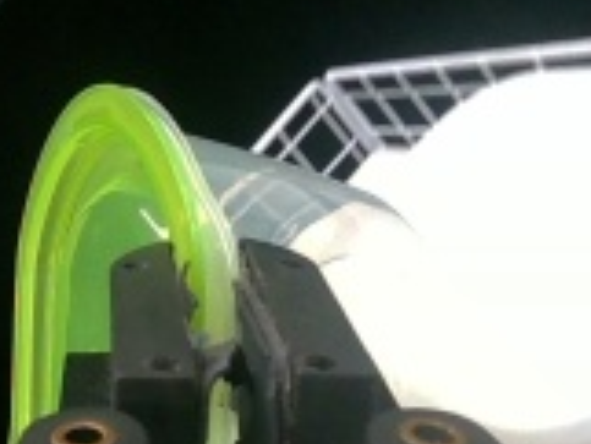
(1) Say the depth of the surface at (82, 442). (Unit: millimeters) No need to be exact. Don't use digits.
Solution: seventy-one millimetres
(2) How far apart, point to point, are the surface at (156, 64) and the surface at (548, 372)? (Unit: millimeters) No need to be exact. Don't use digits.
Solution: one thousand seventy-six millimetres
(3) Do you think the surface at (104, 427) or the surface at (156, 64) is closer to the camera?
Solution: the surface at (104, 427)
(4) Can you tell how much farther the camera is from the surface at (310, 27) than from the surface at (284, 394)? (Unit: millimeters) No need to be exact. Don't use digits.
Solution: one thousand two hundred thirty-five millimetres
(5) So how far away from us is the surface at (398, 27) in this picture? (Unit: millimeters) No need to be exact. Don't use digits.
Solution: one thousand three hundred ninety-two millimetres
